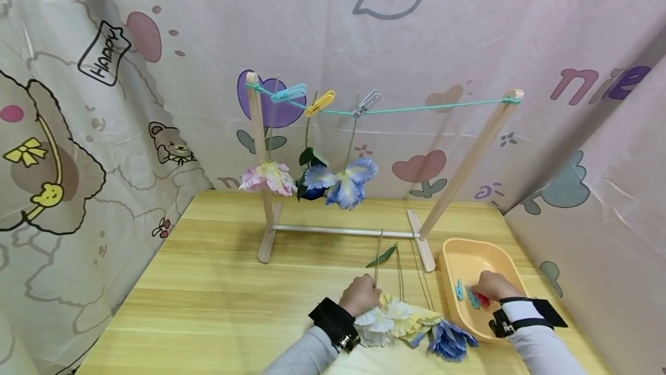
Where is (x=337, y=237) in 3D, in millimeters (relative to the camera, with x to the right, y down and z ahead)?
(22, 152, 665)

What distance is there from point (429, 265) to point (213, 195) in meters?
0.682

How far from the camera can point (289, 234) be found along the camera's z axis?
0.669m

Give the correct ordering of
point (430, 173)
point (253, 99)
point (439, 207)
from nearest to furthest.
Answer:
1. point (253, 99)
2. point (439, 207)
3. point (430, 173)

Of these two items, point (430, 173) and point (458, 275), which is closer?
point (458, 275)

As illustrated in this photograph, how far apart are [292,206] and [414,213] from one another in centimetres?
37.4

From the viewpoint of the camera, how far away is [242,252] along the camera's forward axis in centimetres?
61.2

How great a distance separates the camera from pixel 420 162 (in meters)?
0.655

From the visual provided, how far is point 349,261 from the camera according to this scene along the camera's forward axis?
1.992 feet

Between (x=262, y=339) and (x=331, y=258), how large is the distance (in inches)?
9.33

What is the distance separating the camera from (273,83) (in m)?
0.481

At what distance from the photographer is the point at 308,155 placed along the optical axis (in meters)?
0.455

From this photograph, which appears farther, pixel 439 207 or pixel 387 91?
pixel 439 207

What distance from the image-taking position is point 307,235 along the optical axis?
2.192ft

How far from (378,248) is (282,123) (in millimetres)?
430

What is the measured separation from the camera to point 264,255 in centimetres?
60.6

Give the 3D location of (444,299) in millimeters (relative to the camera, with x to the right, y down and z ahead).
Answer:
(266, 285, 549)

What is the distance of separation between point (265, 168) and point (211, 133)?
8.67 inches

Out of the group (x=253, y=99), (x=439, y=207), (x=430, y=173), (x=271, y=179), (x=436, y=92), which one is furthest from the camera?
(x=430, y=173)

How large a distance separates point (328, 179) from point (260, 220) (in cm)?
32.0

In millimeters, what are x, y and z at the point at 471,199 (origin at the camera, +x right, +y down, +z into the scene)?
(475, 42, 799)

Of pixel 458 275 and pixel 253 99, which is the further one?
pixel 458 275

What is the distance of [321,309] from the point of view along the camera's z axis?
43.8 cm
